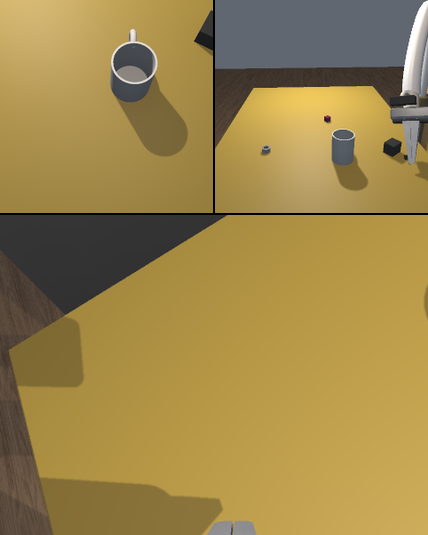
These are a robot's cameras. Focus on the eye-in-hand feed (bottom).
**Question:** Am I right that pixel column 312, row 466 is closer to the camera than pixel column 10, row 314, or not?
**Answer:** Yes

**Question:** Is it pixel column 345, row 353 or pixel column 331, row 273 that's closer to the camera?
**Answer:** pixel column 345, row 353

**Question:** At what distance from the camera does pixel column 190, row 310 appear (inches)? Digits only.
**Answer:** 10.2

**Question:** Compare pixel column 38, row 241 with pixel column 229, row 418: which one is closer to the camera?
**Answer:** pixel column 229, row 418

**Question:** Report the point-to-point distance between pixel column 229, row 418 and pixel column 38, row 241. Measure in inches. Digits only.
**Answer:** 15.1

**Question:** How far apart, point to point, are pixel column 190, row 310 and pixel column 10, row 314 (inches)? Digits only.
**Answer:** 70.8

